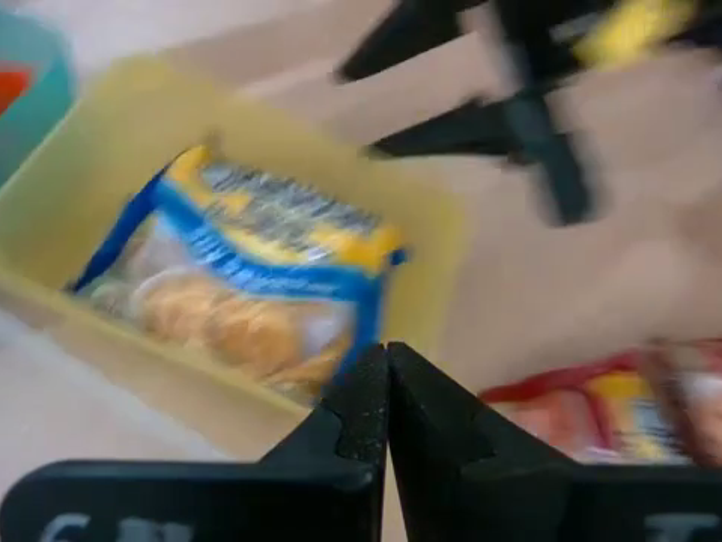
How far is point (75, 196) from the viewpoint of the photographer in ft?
0.77

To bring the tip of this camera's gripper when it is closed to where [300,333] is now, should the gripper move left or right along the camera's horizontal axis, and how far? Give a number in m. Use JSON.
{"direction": "left", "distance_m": 0.034}

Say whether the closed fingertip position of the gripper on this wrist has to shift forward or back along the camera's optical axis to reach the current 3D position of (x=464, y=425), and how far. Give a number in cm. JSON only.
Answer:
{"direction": "back", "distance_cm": 4.1}

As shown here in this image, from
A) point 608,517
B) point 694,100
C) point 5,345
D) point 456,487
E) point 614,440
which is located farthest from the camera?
point 694,100

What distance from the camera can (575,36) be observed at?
7.93 inches

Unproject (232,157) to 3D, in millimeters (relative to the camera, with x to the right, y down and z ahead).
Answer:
(-70, -61, 259)

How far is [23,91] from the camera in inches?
8.48

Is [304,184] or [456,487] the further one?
[304,184]

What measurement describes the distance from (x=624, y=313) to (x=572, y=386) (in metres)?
0.10

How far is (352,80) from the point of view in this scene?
0.27 metres

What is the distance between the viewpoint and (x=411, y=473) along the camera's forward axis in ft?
0.27

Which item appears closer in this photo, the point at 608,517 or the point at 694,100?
the point at 608,517

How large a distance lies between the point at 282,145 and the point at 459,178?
0.14 metres

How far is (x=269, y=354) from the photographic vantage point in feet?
0.73

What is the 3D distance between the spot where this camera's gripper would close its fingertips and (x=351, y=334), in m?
0.13

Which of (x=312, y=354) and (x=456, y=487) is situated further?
(x=312, y=354)

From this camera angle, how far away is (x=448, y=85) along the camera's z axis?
37.6 cm

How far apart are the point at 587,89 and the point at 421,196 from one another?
0.26 m

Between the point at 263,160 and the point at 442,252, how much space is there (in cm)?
10.6

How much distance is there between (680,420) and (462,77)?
0.909 feet

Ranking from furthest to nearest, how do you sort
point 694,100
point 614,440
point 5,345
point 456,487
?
point 694,100 → point 614,440 → point 5,345 → point 456,487

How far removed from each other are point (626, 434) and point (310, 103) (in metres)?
0.28

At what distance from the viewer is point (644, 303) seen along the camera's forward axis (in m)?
0.34

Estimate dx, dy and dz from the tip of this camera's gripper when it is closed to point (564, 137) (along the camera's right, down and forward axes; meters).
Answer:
(0.077, -0.074, 0.090)

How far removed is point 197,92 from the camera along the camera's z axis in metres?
0.24

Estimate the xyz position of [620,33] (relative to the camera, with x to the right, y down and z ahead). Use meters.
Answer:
(0.103, -0.094, 0.198)

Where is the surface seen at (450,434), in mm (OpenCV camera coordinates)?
(12, 22, 66)
